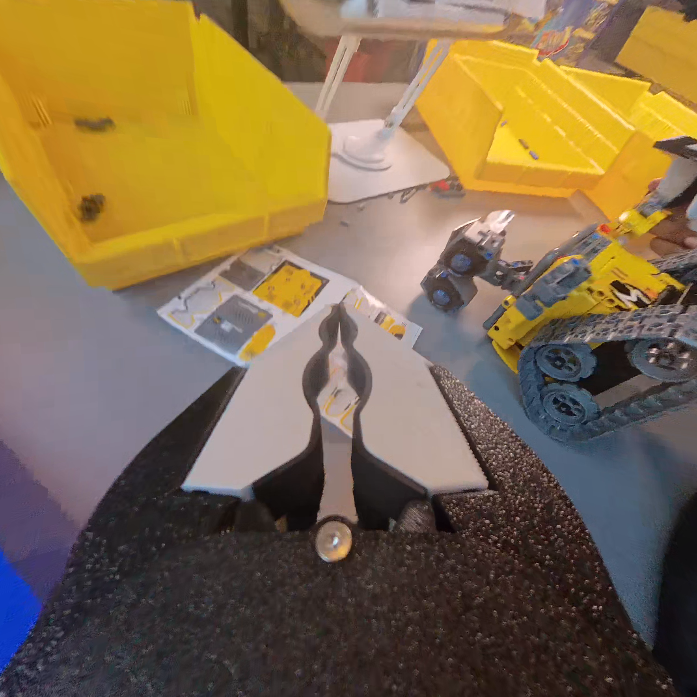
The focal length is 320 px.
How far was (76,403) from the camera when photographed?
207 mm

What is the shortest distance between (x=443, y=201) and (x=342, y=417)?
341 mm

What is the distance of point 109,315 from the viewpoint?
0.243 metres

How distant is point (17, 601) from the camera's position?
0.153 metres

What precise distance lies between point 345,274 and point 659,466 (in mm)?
319

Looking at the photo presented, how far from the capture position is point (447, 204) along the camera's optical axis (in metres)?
0.424

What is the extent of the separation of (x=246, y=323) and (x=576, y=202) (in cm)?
54.5

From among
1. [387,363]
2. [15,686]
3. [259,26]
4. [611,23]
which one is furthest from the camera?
[259,26]

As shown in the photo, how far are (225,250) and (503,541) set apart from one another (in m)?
0.273

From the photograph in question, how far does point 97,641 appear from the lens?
0.138 ft

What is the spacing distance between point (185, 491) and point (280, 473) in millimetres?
19

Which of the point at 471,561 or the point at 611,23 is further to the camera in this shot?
the point at 611,23

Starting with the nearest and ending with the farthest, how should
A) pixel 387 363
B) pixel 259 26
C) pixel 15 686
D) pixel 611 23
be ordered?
pixel 15 686 < pixel 387 363 < pixel 611 23 < pixel 259 26

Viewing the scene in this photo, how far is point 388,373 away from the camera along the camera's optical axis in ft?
0.311

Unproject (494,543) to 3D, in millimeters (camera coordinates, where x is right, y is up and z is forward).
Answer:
(25, -34, 57)

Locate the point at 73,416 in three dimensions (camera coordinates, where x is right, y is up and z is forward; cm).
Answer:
(-17.8, -4.3, 20.3)

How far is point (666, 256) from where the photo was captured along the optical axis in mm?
262

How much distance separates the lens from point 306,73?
208.1cm

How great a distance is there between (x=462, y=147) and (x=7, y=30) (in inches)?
20.01

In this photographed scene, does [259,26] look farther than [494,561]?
Yes

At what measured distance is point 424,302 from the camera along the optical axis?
0.321 metres

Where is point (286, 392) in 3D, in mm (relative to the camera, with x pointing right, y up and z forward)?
(-17, -12, 87)
